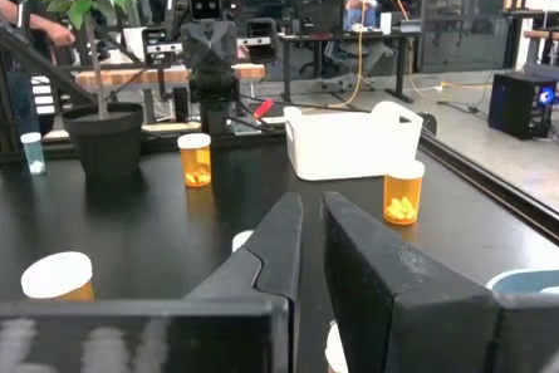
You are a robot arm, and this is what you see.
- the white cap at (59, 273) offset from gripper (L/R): 16.7 centimetres left.
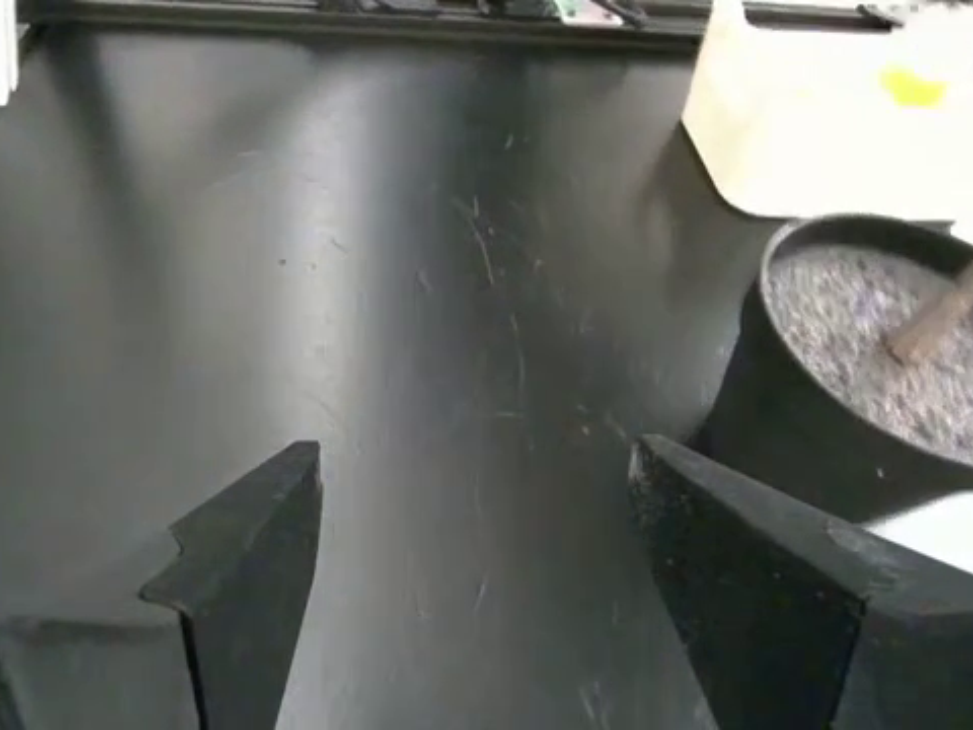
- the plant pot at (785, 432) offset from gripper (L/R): 12.0 centimetres right.
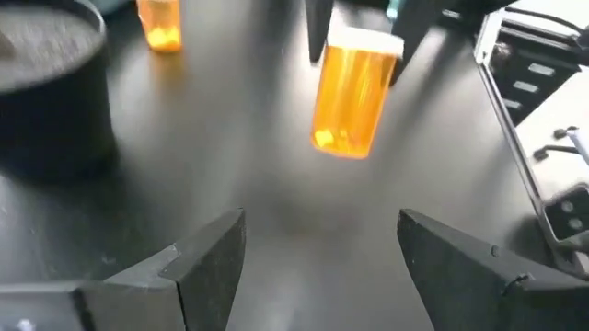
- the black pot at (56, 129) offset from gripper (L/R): 15.9 centimetres left.
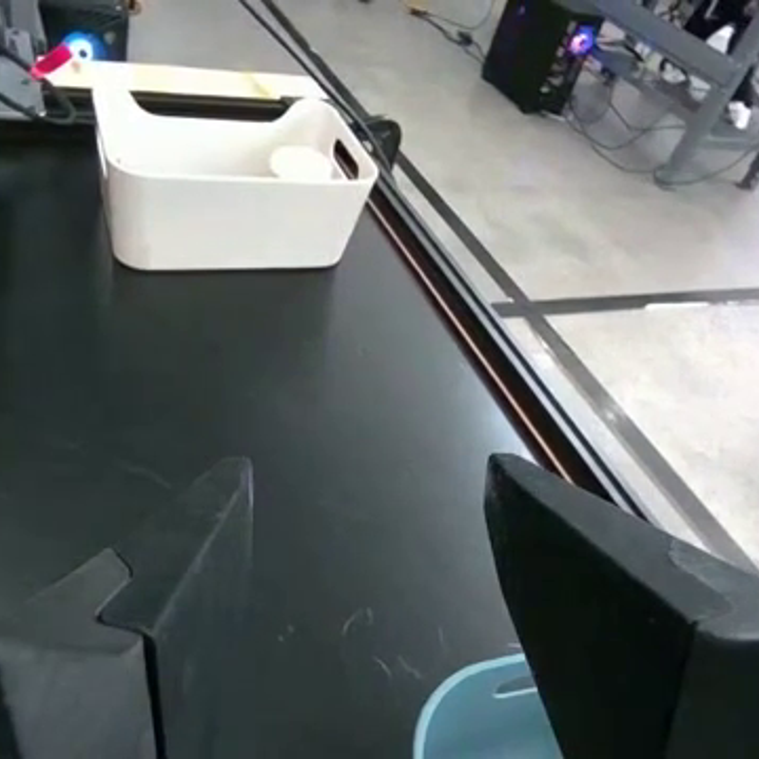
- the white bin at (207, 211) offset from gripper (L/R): 8.6 centimetres left.
